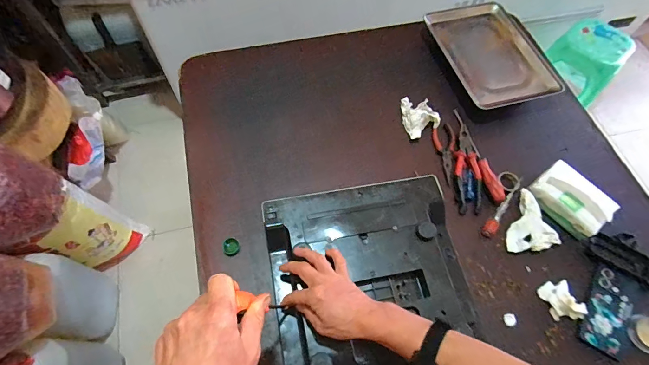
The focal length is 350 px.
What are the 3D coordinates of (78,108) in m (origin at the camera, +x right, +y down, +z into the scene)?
(-0.897, -0.269, 1.288)

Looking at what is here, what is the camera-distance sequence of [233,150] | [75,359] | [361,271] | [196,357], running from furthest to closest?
[75,359] → [233,150] → [361,271] → [196,357]

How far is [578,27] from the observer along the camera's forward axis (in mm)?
1466

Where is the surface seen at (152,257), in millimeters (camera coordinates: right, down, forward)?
(-664, 289, 1366)

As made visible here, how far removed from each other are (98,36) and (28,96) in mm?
542

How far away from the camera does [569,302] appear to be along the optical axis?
2.140 feet

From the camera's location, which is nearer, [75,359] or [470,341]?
[470,341]

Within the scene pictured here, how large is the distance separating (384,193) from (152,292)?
110.0 centimetres

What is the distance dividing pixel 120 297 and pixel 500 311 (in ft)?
4.199

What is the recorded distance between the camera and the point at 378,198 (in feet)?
2.132

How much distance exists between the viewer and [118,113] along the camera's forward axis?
1.721 m

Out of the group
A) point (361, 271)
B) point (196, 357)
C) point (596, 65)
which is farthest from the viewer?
point (596, 65)

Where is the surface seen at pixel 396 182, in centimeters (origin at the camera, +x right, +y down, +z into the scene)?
(13.7, 0.0, 66.8)

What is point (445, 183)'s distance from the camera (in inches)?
29.97

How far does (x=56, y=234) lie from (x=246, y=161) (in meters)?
0.721

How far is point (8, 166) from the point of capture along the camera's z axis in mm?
881

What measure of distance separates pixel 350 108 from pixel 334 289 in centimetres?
49.7

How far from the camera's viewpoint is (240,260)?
0.673 metres

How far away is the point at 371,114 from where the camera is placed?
2.822 ft

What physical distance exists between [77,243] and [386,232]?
1.042 metres

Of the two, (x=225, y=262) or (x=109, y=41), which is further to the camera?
(x=109, y=41)

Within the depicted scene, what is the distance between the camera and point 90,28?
1490mm

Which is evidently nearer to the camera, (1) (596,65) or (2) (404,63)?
(2) (404,63)
